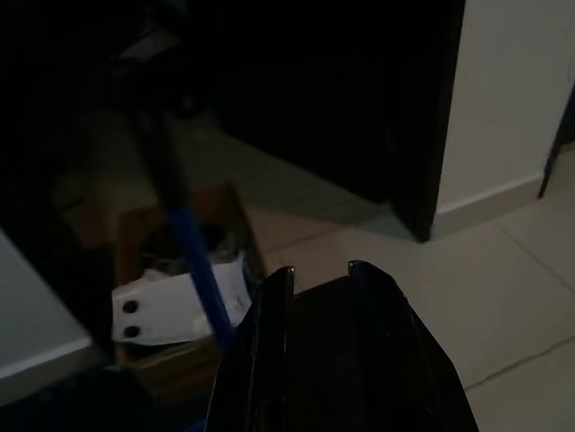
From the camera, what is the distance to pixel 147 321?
0.79 meters

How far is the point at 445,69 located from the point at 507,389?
1.993 feet

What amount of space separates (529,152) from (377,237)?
41.3 centimetres

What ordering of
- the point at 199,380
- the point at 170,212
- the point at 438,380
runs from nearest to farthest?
the point at 438,380 < the point at 170,212 < the point at 199,380

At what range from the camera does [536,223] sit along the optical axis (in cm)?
104.7

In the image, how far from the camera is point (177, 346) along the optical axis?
753 mm

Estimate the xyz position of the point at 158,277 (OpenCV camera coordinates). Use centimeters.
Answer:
(-28.8, 13.5, 93.2)

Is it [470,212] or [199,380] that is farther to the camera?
[470,212]

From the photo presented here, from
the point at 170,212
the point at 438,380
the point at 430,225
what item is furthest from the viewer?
the point at 430,225

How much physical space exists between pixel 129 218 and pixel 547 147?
1.04 meters

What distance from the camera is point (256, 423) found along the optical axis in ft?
0.22

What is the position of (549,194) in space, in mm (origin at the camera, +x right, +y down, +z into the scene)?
(705, -57, 1117)

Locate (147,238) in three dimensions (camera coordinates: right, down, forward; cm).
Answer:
(-36.3, 5.6, 107.7)

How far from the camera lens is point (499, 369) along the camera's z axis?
81.3 cm

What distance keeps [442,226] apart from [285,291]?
3.325 ft

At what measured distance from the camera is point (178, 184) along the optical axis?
0.28m

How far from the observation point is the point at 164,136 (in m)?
0.26

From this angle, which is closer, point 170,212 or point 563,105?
point 170,212

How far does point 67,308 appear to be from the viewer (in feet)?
2.60

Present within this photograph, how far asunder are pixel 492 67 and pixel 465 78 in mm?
61

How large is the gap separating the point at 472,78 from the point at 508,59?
3.21 inches

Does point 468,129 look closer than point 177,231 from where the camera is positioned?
No

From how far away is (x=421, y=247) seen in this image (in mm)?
1040
